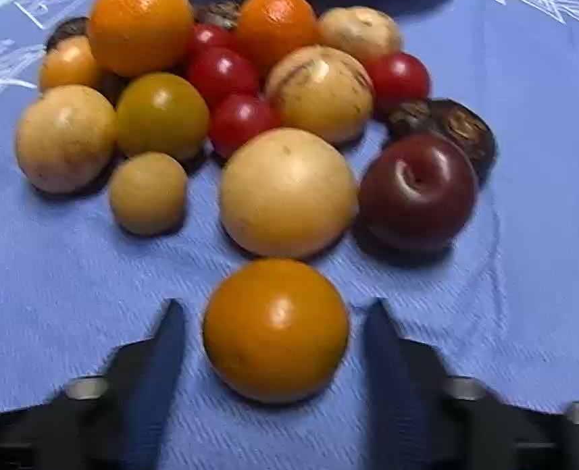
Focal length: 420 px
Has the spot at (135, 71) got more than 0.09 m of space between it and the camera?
Yes
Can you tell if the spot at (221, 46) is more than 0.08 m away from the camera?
Yes
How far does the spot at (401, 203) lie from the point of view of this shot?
0.12 m
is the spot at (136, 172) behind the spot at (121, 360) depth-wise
Yes
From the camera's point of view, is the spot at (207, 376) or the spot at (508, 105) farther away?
The spot at (508, 105)
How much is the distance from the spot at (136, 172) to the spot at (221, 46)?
0.09 m
